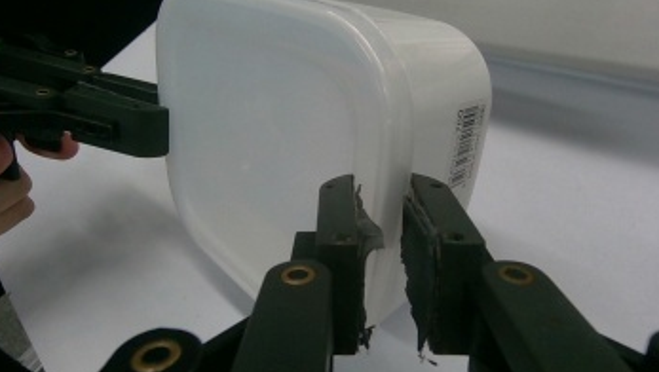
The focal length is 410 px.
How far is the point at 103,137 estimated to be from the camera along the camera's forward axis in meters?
0.178

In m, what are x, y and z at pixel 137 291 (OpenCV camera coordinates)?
(-0.117, 0.064, 0.256)

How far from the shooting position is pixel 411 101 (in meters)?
0.097

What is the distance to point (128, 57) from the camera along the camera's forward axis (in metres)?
0.452

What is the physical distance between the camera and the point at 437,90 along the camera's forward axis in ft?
0.362

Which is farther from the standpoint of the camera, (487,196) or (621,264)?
(487,196)

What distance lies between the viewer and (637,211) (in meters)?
0.170

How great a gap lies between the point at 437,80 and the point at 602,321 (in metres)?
0.118

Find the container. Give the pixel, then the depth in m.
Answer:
(276, 120), 0.147 m

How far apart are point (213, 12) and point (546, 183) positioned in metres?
0.164

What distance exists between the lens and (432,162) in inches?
4.70

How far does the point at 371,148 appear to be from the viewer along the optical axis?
10.1 centimetres

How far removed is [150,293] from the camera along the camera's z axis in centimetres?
25.1

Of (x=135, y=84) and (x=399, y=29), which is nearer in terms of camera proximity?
(x=399, y=29)

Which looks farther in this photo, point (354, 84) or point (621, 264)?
point (621, 264)

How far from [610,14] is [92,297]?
349mm

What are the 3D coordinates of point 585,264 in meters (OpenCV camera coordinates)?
(0.107, 0.033, 0.167)

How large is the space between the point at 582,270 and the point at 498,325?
5.17 inches
